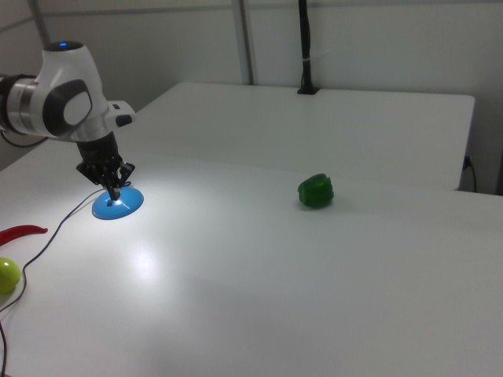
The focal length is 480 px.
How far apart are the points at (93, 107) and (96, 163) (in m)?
0.149
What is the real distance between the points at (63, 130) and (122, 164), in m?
0.194
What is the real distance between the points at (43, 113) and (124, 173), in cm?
24.6
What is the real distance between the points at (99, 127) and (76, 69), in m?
0.124
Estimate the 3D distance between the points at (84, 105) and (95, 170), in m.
0.203
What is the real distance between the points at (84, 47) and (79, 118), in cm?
13.0
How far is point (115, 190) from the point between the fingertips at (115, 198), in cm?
3.2
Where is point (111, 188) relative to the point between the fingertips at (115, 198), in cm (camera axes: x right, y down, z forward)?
0.1, -2.1, -3.4
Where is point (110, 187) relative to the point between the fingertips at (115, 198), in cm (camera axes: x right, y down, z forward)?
-0.1, -2.5, -3.7
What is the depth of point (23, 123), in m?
0.802
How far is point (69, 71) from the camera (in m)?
0.820
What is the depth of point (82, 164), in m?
1.022
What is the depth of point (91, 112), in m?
0.891
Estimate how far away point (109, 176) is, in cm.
100.6
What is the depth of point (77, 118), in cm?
82.5
